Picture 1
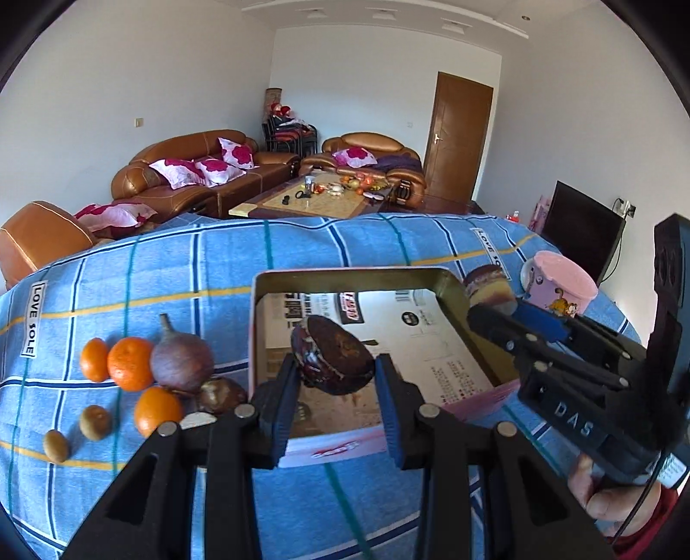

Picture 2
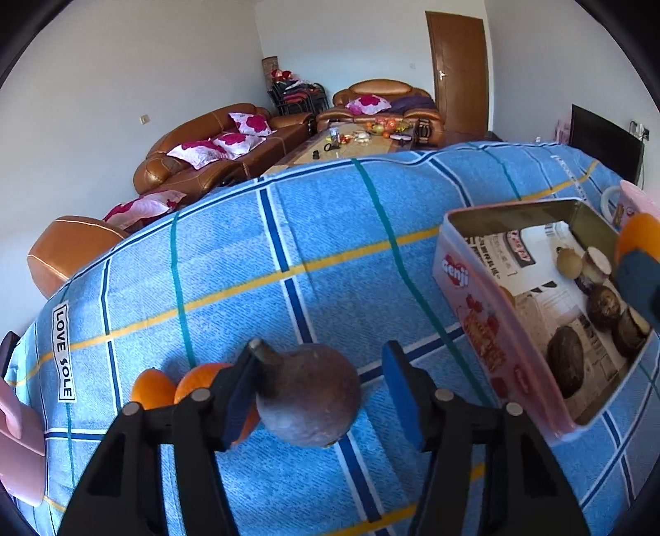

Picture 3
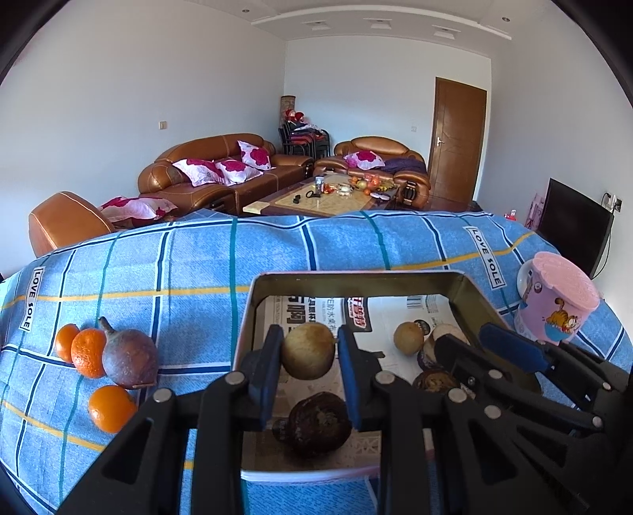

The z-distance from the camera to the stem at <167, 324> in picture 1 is 0.16 meters.
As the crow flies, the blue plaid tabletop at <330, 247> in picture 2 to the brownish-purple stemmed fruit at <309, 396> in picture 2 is 0.10 meters.
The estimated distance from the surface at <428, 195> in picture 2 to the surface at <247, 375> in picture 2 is 0.18 meters.
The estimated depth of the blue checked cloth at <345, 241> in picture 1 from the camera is 0.29 meters.
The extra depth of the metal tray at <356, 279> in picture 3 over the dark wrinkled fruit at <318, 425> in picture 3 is 0.09 meters.
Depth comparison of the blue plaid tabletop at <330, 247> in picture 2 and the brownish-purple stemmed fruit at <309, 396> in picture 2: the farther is the blue plaid tabletop.
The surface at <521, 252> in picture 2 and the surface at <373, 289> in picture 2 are 0.14 meters apart.
